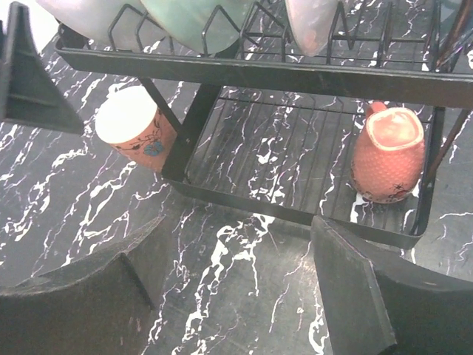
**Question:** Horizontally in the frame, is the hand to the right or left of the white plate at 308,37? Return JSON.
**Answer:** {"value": "left"}

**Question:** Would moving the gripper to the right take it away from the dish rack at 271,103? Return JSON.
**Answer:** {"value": false}

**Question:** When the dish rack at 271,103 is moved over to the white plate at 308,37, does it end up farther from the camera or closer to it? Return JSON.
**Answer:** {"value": "closer"}

